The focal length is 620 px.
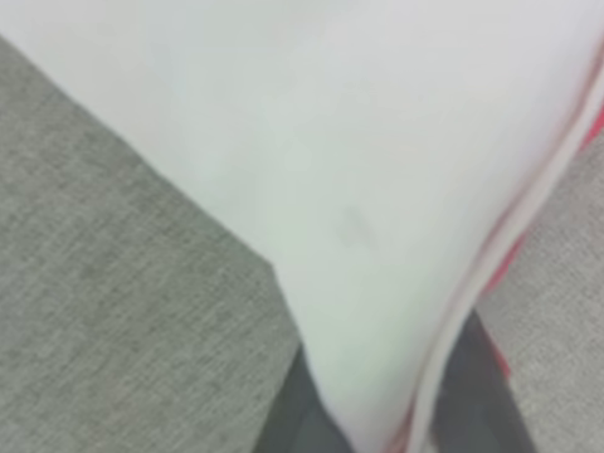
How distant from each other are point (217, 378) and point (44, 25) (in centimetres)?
7.5

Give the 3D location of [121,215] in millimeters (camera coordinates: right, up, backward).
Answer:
(-33, 2, -124)

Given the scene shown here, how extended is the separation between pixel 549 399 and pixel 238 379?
0.242 ft

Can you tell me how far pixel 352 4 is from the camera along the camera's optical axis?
0.345ft

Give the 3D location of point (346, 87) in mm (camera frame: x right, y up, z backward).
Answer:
(8, 25, -109)

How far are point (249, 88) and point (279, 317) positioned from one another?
4.8 cm

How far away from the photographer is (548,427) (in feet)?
0.48

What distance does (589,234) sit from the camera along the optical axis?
0.13 meters

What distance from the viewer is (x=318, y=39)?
10.8 cm

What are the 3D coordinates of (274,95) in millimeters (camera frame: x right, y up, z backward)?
(-4, 23, -112)

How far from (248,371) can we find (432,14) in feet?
0.27

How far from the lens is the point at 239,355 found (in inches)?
5.31

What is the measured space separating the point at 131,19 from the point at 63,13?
12 millimetres

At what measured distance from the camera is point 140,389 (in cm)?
13.8

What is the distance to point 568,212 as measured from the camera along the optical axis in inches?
4.85

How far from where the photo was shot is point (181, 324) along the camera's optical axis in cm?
13.2

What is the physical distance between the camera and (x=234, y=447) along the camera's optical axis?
143 millimetres

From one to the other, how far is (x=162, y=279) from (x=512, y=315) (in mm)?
74
